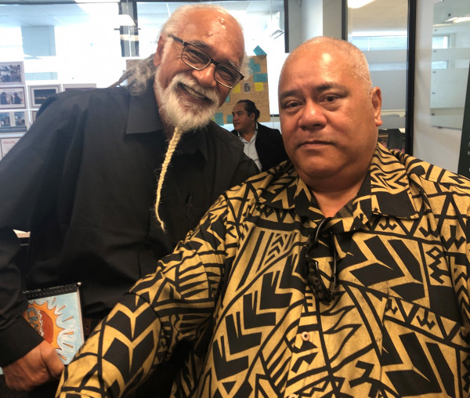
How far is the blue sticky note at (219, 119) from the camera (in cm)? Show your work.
Opposite edges: (219, 111), (220, 126)
Actual size ~ 8.8 cm
Size in pixels = sqrt((220 - 219)**2 + (126 - 111)**2) = 15 px
Focal length ~ 420 px
Depth = focal length * actual size / size in pixels = 420 * 8.8 / 15 = 246.4 cm
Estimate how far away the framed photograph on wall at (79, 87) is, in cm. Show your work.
Opposite edges: (62, 87), (96, 86)
Actual size ~ 24.6 cm
Size in pixels = sqrt((96 - 62)**2 + (87 - 86)**2) = 34 px
Depth = focal length * actual size / size in pixels = 420 * 24.6 / 34 = 303.9 cm
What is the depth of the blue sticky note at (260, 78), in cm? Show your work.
Opposite edges: (253, 78), (267, 77)
Actual size ~ 9.3 cm
Size in pixels = sqrt((267 - 253)**2 + (78 - 77)**2) = 14 px
Depth = focal length * actual size / size in pixels = 420 * 9.3 / 14 = 279.0 cm
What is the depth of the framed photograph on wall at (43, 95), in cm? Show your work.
Opposite edges: (29, 91), (59, 91)
Actual size ~ 21.9 cm
Size in pixels = 59 - 29 = 30 px
Depth = focal length * actual size / size in pixels = 420 * 21.9 / 30 = 306.6 cm
